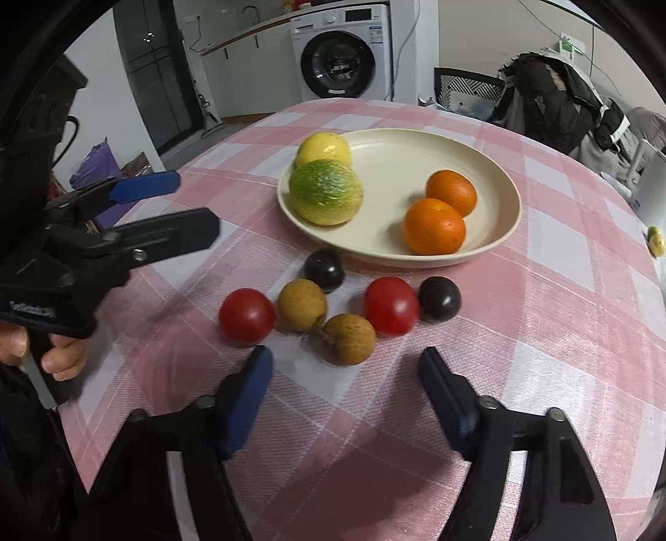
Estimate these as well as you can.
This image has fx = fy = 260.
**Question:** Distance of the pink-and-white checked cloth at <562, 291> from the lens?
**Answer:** 140 mm

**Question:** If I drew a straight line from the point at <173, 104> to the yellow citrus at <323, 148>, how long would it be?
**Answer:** 2573 mm

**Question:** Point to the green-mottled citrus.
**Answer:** <326, 198>

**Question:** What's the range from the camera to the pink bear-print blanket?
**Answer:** no pink bear-print blanket in view

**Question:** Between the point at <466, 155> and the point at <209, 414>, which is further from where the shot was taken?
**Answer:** the point at <466, 155>

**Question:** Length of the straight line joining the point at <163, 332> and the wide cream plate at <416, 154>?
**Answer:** 291 mm

